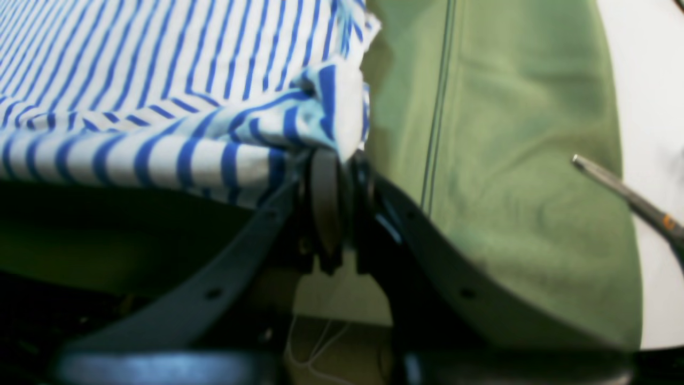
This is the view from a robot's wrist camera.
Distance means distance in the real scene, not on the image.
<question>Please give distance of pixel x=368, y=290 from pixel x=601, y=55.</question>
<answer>33.0cm</answer>
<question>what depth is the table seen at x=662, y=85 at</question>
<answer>The table seen at x=662, y=85 sits about 29.8cm away.</answer>
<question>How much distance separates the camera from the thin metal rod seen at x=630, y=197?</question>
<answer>Estimated at 25.5cm.</answer>
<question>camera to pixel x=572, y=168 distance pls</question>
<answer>The depth is 26.2cm.</answer>
